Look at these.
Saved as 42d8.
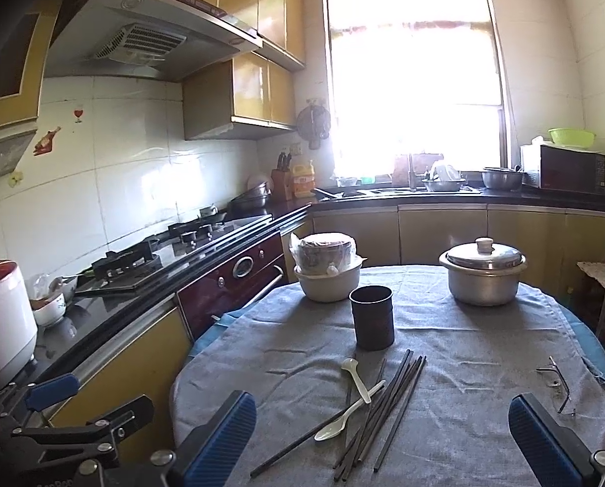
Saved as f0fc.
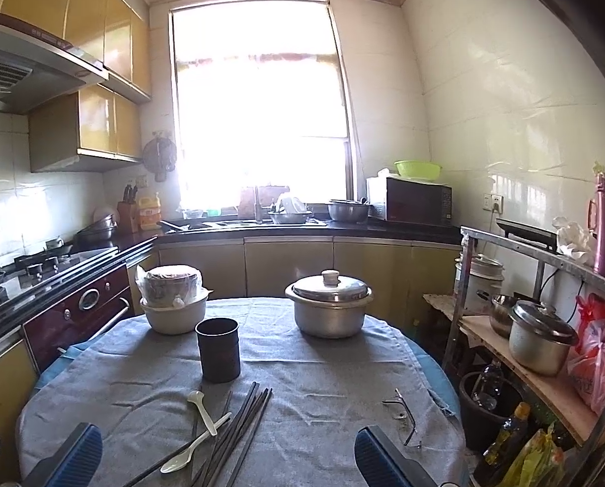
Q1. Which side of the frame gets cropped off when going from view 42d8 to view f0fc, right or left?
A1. Left

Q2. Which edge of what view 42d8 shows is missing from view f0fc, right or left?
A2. Left

